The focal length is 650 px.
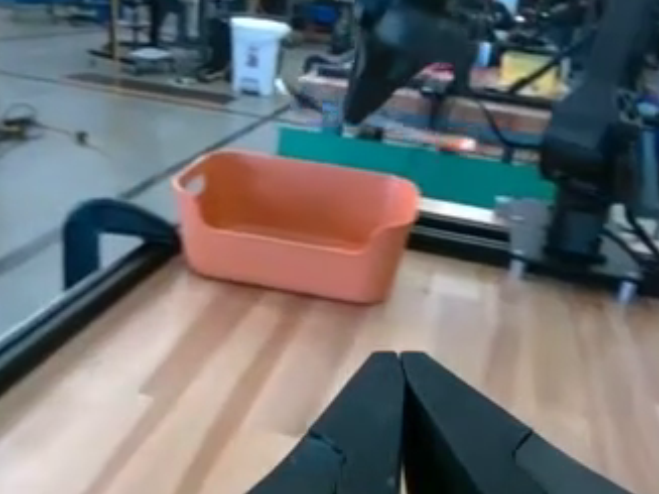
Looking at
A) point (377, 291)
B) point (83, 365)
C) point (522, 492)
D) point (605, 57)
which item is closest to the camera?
point (522, 492)

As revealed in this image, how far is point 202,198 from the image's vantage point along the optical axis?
0.616 metres

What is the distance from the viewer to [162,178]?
11.782 feet

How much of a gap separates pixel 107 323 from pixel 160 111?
4792 millimetres

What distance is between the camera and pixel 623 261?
64.9 centimetres

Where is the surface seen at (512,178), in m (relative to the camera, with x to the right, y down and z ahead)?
(0.447, -0.166, 1.583)

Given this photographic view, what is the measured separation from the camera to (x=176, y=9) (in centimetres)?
561.8

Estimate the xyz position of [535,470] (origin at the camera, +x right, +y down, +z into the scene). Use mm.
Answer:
(21, 22, 64)

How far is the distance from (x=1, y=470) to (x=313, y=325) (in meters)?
0.244

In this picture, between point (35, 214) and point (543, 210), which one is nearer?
point (543, 210)

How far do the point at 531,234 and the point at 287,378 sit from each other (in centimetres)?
36.0

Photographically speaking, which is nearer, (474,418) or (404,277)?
(474,418)

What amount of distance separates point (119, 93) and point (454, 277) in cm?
520.2

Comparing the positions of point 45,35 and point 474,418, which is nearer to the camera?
point 474,418

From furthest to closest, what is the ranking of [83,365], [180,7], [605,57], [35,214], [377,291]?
[180,7] → [35,214] → [605,57] → [377,291] → [83,365]

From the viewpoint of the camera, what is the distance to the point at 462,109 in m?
1.680

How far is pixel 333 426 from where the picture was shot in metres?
0.075

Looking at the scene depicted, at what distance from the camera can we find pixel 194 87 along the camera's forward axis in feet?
18.141

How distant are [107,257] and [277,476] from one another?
56.3 cm

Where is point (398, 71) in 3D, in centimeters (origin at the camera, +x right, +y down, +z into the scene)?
(4.8, -12.3, 46.1)

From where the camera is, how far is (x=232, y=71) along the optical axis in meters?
5.562

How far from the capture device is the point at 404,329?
0.524 m

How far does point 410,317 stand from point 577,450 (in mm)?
180
